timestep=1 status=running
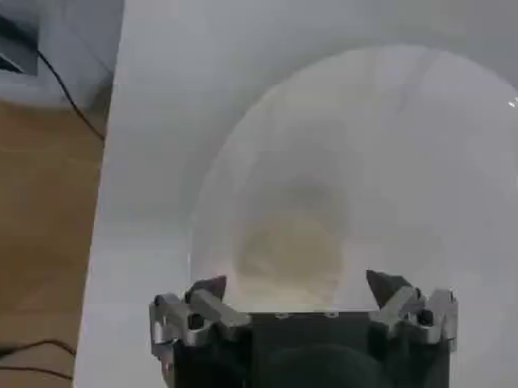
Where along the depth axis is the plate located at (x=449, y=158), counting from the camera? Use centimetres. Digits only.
26.6

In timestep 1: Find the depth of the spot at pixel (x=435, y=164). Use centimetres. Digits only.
26.7

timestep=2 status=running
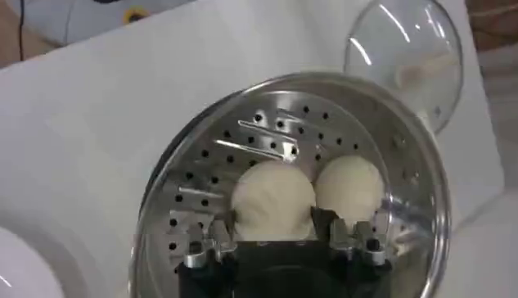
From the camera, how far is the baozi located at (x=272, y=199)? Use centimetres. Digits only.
19.6

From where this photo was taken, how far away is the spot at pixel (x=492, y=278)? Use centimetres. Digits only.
45.8

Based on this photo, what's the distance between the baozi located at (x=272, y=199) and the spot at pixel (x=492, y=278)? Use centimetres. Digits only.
51.6

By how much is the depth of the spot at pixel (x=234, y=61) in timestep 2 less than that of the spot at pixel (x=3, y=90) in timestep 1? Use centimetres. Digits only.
33.1

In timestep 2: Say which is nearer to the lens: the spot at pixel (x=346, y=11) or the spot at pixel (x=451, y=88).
spot at pixel (x=346, y=11)

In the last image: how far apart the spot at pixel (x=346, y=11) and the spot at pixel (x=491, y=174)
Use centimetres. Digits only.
51.3

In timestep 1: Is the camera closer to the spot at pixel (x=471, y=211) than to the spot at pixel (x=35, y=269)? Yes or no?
Yes.

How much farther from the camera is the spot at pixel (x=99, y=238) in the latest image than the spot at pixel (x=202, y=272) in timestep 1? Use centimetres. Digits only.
11.4

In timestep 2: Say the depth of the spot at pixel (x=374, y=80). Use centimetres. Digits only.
49.3

